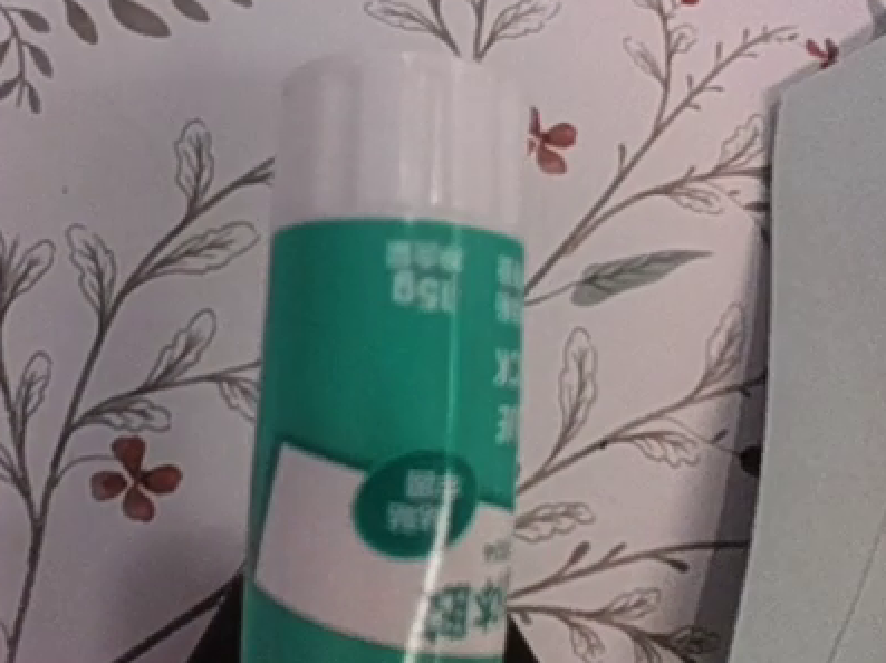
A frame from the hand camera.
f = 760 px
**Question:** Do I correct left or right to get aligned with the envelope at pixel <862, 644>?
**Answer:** right

